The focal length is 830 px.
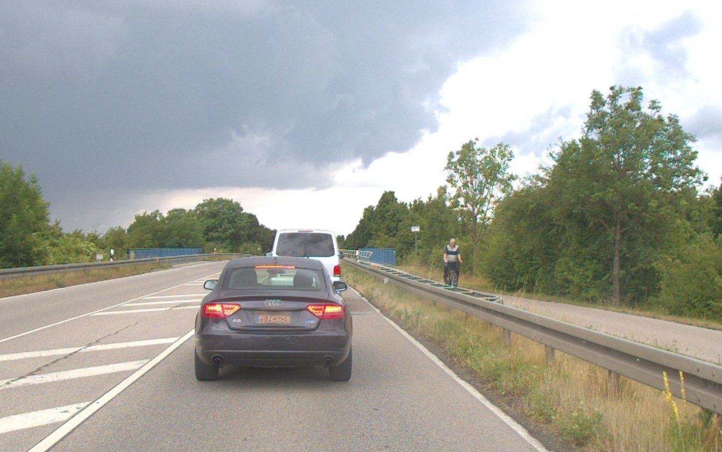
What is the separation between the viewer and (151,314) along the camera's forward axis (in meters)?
18.7

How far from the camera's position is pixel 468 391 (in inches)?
353

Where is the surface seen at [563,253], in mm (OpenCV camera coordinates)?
(6767, 877, 28060)

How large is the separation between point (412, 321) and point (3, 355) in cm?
786

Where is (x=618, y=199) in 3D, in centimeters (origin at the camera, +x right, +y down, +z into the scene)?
(684, -68, 2243)

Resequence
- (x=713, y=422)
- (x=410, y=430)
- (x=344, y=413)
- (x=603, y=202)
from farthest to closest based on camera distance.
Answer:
(x=603, y=202) → (x=344, y=413) → (x=410, y=430) → (x=713, y=422)

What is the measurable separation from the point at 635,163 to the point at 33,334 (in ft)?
52.4

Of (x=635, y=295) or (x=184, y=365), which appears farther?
(x=635, y=295)

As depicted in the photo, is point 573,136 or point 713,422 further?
point 573,136

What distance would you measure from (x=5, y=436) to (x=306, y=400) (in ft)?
9.70

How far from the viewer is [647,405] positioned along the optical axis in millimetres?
6982

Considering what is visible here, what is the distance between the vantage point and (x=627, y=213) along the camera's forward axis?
23.9m

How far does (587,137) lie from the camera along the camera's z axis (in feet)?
86.7

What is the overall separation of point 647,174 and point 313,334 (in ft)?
53.0

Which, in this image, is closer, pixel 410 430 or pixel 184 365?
pixel 410 430

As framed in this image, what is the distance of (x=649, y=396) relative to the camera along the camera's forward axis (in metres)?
7.30

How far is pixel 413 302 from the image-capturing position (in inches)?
781

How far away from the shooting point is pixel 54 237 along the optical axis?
45980 mm

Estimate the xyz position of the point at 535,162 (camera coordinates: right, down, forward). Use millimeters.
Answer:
(5910, -2062, 28501)

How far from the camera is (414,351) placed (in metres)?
12.5

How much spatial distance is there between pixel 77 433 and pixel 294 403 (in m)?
2.29

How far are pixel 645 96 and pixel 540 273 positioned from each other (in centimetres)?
794

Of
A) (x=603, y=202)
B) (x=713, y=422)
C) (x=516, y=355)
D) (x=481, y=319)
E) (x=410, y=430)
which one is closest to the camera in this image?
(x=713, y=422)
